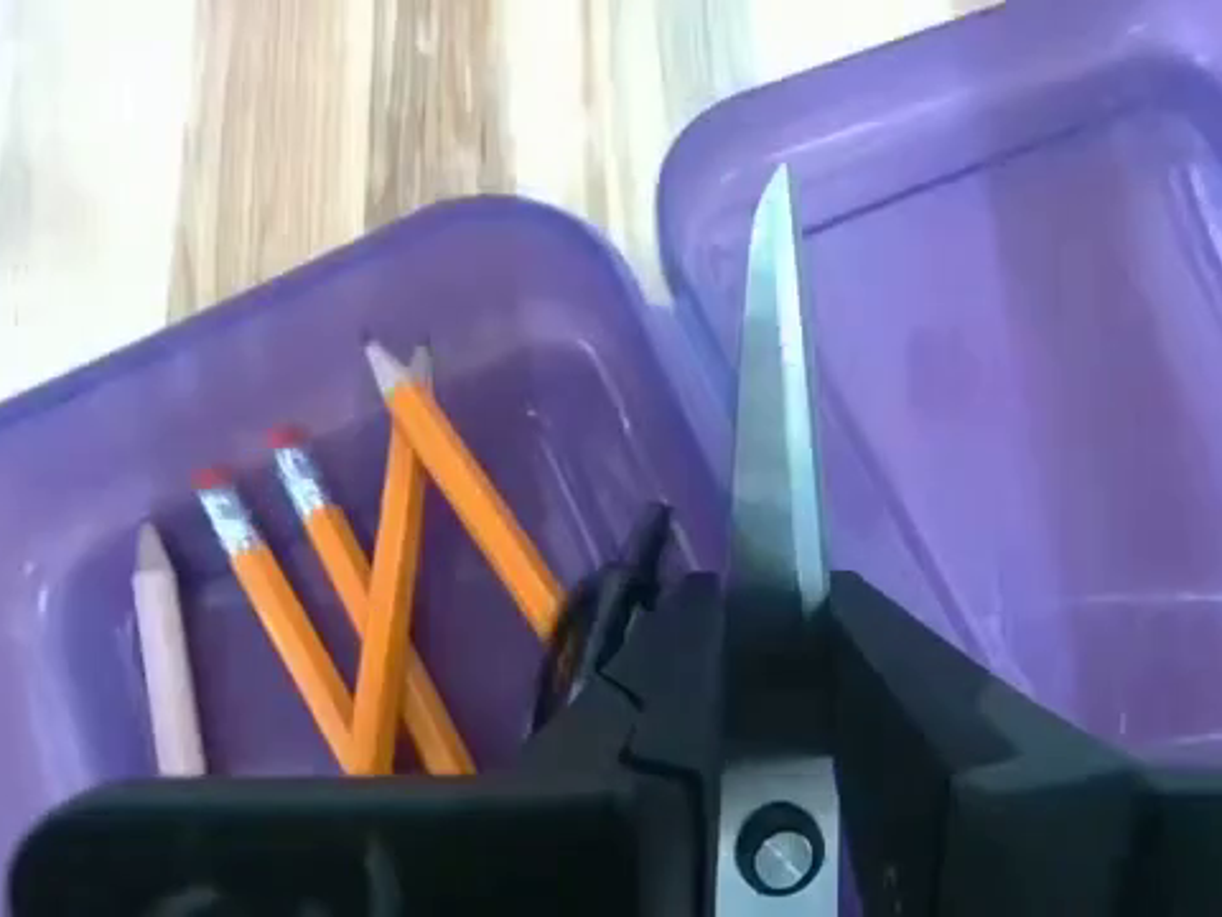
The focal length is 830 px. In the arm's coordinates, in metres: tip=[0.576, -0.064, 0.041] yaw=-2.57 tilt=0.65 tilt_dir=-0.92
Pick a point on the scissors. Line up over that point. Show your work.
Scissors: at (772, 383)
Going straight down, the gripper lands at: (761, 603)
Gap right in the picture ≈ 0.001 m
Gap up in the picture ≈ 0.022 m
Picture right, in the arm's axes = (cos(yaw), sin(yaw)) = (cos(-2.57), sin(-2.57)) = (-0.841, -0.541)
Picture up, in the arm's axes = (-sin(yaw), cos(yaw)) = (0.541, -0.841)
Move = gap right · picture right + gap up · picture up = 0.001 · (-0.841, -0.541) + 0.022 · (0.541, -0.841) = (0.011, -0.019) m
Goal = tip + move = (0.576, -0.064) + (0.011, -0.019) = (0.587, -0.083) m
Length of the move = √(0.011² + (-0.019)²) = 0.022 m
Lined up before the move (within 0.02 m)? 0.022 ≥ 0.02, so no
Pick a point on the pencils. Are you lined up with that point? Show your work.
Pencils: at (350, 599)
Going straight down, the gripper lands at: (761, 603)
Gap right in the picture ≈ -0.073 m
Gap up in the picture ≈ 0.005 m
Picture right, in the arm's axes = (cos(yaw), sin(yaw)) = (cos(-2.57), sin(-2.57)) = (-0.841, -0.541)
Picture up, in the arm's axes = (-sin(yaw), cos(yaw)) = (0.541, -0.841)
Move = gap right · picture right + gap up · picture up = -0.073 · (-0.841, -0.541) + 0.005 · (0.541, -0.841) = (0.064, 0.035) m
Goal = tip + move = (0.576, -0.064) + (0.064, 0.035) = (0.640, -0.029) m
Length of the move = √(0.064² + 0.035²) = 0.073 m
Lined up (within 0.02 m)? 0.073 ≥ 0.02, so no
